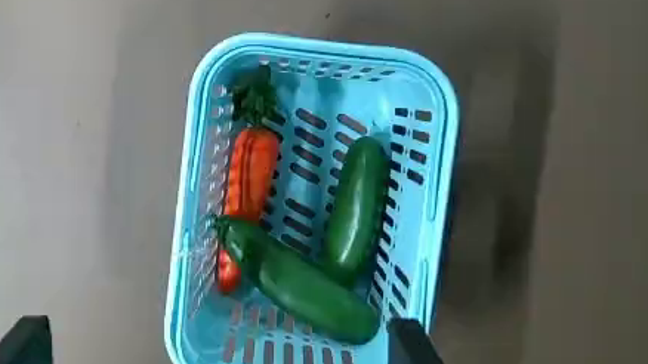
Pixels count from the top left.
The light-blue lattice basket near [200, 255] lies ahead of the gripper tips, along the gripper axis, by 322 mm.
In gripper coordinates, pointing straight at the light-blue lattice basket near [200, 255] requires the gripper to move down.
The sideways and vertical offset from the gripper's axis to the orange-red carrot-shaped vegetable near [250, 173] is 3 mm right and 38 mm down.
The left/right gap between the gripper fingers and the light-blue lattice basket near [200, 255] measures 39 mm left.
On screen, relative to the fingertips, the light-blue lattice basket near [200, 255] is higher.
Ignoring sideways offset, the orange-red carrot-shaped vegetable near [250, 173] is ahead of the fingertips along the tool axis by 382 mm.
